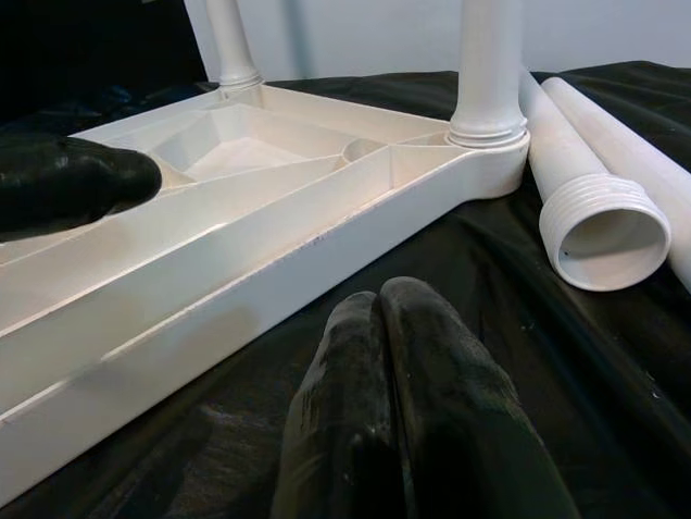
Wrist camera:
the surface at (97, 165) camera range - 4.4 inches
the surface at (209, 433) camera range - 6.4 inches
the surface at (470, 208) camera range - 10.6 inches
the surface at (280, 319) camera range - 8.2 inches
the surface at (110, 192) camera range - 4.6 inches
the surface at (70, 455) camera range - 6.4 inches
